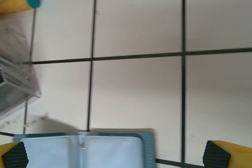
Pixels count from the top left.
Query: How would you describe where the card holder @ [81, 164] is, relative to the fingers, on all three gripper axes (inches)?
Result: left: 1.3; down: 4.1; forward: 3.2
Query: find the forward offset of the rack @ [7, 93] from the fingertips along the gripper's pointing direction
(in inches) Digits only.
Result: 5.3
